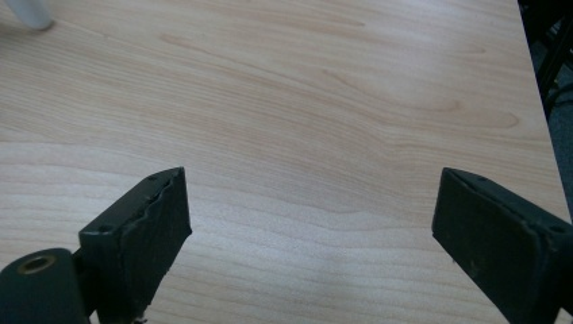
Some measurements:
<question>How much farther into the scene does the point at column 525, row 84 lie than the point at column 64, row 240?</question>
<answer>Roughly 7.6 centimeters farther from the camera.</answer>
